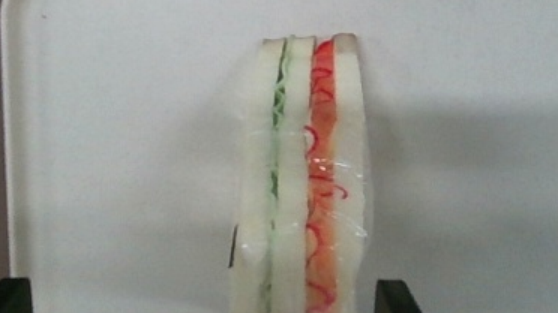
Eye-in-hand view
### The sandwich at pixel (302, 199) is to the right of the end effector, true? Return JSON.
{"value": true}

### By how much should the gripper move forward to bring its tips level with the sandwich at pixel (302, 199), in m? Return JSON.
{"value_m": 0.075}

